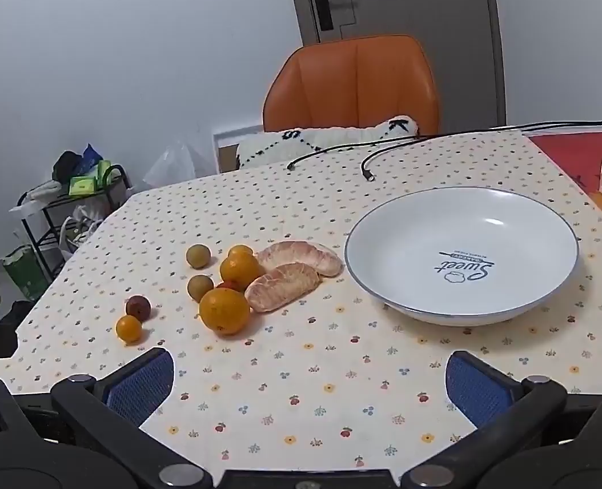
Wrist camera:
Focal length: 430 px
Determine whether point <172, 409> is positioned farther from the camera than point <31, 359>.
(a) No
(b) Yes
Answer: (a) No
Which is the closer of the two, point <101, 316> or point <502, 29>?
(a) point <502, 29>
(b) point <101, 316>
Answer: (b) point <101, 316>
what is distance of the white plate at <461, 228> to the camera
(a) 16.3 in
(b) 9.0 in
Answer: (a) 16.3 in
Work out how far point <523, 161> is from the camera's viewpoint.
(a) 21.6 in
(b) 13.1 in
Answer: (a) 21.6 in
